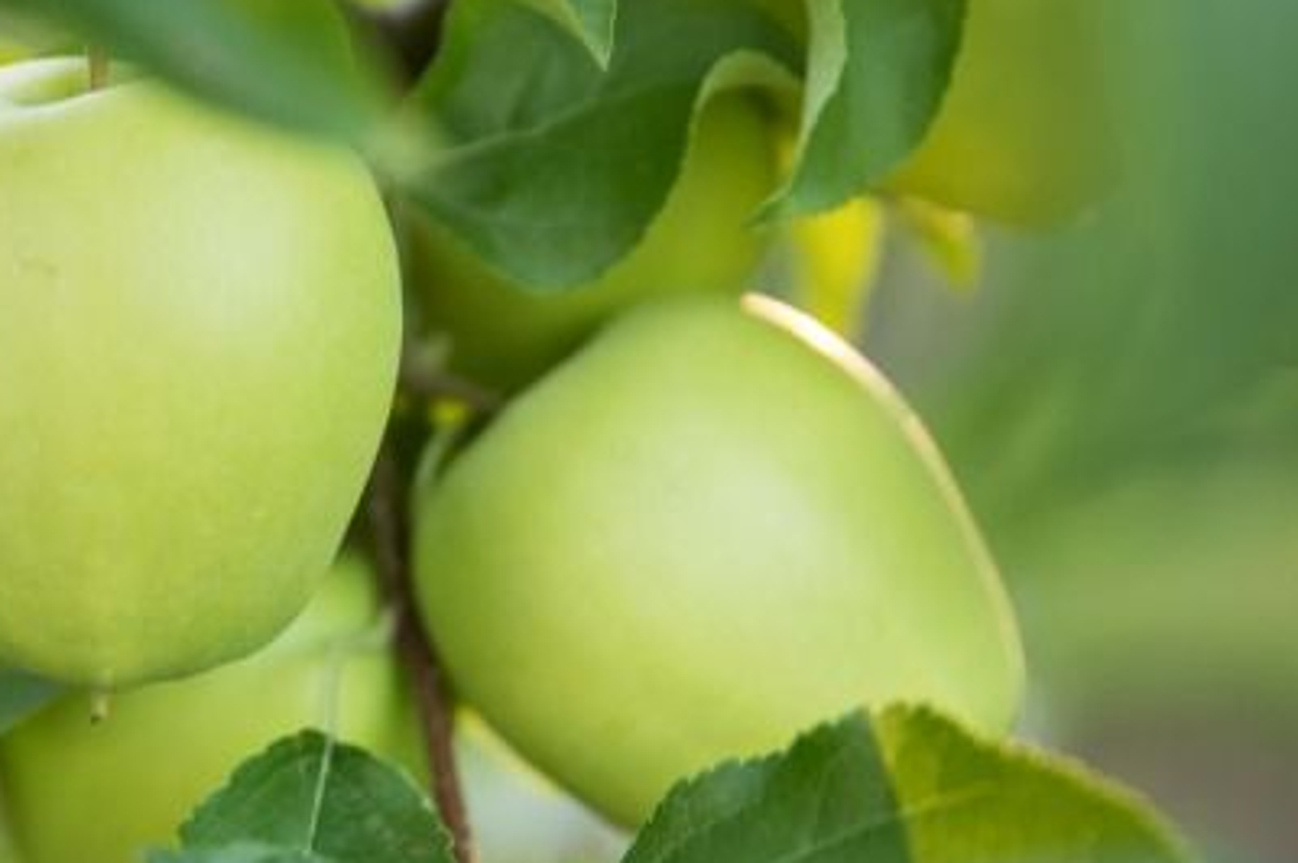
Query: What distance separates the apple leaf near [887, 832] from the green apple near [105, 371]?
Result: roughly 11.5 cm
